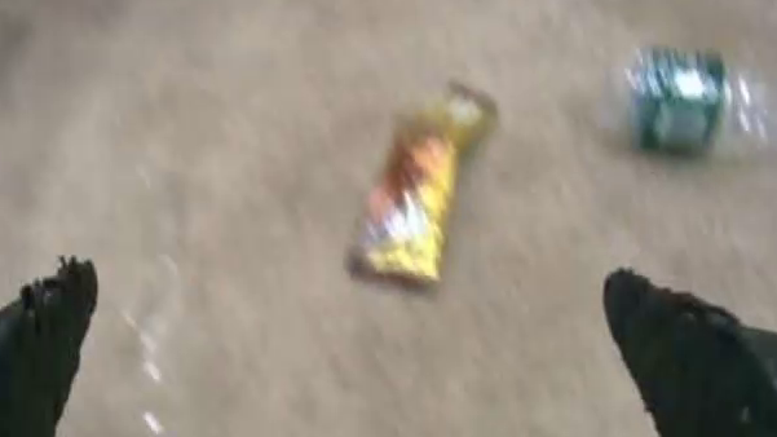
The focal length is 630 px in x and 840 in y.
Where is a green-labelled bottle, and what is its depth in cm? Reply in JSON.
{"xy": [723, 105], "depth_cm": 50.6}
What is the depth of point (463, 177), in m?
0.564
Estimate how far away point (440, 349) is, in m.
0.476
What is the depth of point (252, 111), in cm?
65.6
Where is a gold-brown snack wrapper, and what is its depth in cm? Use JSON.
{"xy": [420, 186], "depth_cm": 54.0}
